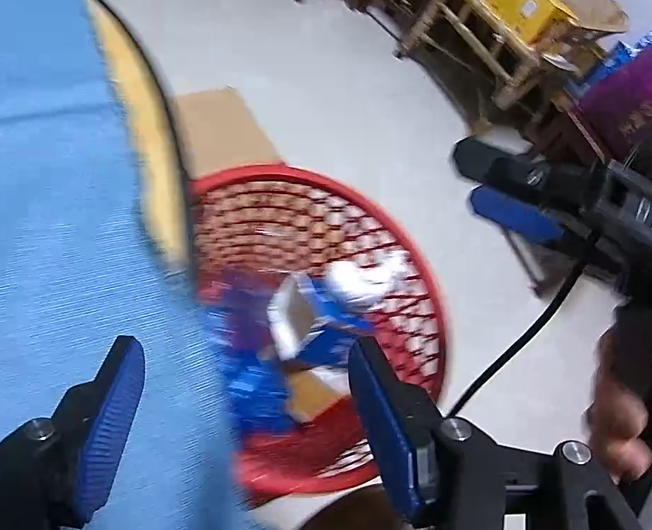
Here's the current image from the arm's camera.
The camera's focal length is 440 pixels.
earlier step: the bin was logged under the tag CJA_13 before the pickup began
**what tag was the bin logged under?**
CJA_13

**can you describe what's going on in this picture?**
a gripper with black and blue fingers is over the edge of a surface covered in blue cloth, with a red lattice basket of discarded-looking packaging on the floor below. another similar gripper and part of a hand show on the right, and there's some clutter in the background.

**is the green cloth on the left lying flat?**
the cloth is blue, not green

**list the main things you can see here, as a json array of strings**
["blue cloth", "red plastic basket", "blue and white box", "crumpled white item", "brown cardboard", "black and blue gripper fingers", "black cable", "hand", "pale floor"]

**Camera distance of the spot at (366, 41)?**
Somewhere near 160.8 centimetres.

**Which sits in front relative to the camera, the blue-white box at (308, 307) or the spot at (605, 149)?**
The blue-white box at (308, 307), I think.

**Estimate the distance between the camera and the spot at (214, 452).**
18.0 centimetres, roughly.

